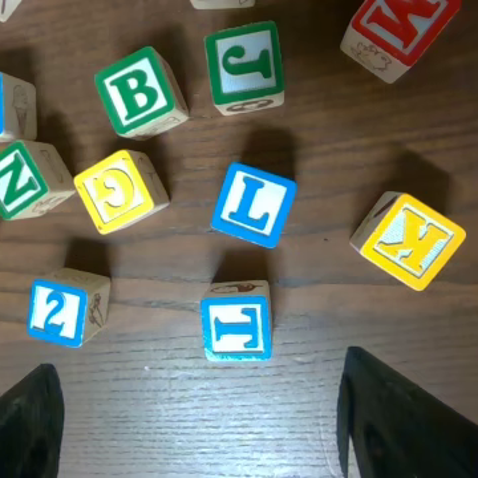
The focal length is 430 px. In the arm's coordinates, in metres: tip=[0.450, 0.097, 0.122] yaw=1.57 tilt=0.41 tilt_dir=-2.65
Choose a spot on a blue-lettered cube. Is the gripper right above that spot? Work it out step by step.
Blue-lettered cube: pixel (256, 193)
Where the gripper would land: (235, 301)
Gap right in the picture ≈ 0.008 m
Gap up in the picture ≈ 0.048 m
Picture right, in the arm's axes = (cos(yaw), sin(yaw)) = (cos(1.57), sin(1.57)) = (0.001, 1.000)
Picture up, in the arm's axes = (-sin(yaw), cos(yaw)) = (-1.000, 0.001)
Move = gap right × picture right + gap up × picture up = 0.008 × (0.001, 1.000) + 0.048 × (-1.000, 0.001) = (-0.048, 0.008) m
New position = tip + move = (0.450, 0.097) + (-0.048, 0.008) = (0.402, 0.105) m
Distance to move = √((-0.048)² + 0.008²) = 0.049 m
Lined up (within 0.02 m)? 0.049 ≥ 0.02, so no
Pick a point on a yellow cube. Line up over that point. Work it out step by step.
Yellow cube: pixel (118, 185)
Where the gripper would land: (235, 301)
Gap right in the picture ≈ -0.053 m
Gap up in the picture ≈ 0.051 m
Picture right, in the arm's axes = (cos(yaw), sin(yaw)) = (cos(1.57), sin(1.57)) = (0.001, 1.000)
Picture up, in the arm's axes = (-sin(yaw), cos(yaw)) = (-1.000, 0.001)
Move = gap right × picture right + gap up × picture up = -0.053 × (0.001, 1.000) + 0.051 × (-1.000, 0.001) = (-0.051, -0.053) m
New position = tip + move = (0.450, 0.097) + (-0.051, -0.053) = (0.399, 0.044) m
Distance to move = √((-0.051)² + (-0.053)²) = 0.074 m
Already lined up (within 0.02 m)? 0.074 ≥ 0.02, so no
